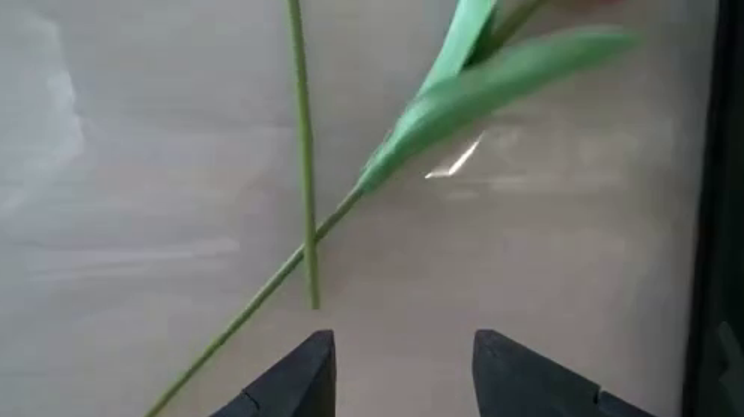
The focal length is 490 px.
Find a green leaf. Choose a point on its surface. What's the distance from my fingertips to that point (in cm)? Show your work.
Where the fingertips would meet: at (415, 350), depth ≈ 10.9 cm
Green leaf: at (554, 56), depth ≈ 17.1 cm
Forward = object depth − fingertip depth = 17.1 − 10.9 = 6.2 cm
Right of the fingertips ≈ 5.6 cm
Down from the fingertips ≈ -9.4 cm
Straight-line distance = √(forward² + right² + down²) = √(6.2² + 5.6² + (-9.4)²) = 12.6 cm
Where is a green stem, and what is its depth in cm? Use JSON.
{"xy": [354, 195], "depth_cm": 18.8}
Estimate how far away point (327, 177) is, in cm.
18.6
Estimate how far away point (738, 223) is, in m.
0.182
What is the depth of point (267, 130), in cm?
18.1
